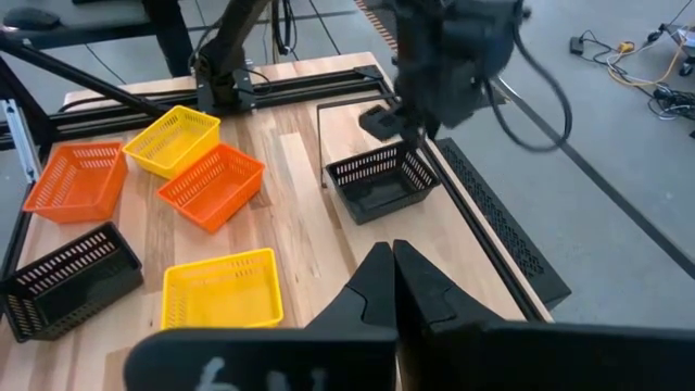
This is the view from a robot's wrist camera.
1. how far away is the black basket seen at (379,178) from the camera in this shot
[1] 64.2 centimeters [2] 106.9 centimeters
1
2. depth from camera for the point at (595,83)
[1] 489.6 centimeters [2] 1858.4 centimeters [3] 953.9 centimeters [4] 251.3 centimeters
4
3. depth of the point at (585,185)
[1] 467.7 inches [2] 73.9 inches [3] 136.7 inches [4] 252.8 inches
2
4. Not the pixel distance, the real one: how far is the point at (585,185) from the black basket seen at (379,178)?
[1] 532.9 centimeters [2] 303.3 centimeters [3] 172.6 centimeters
3
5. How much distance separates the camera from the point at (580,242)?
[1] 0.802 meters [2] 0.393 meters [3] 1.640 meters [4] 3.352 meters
3
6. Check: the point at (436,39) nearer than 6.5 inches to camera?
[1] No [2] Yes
1
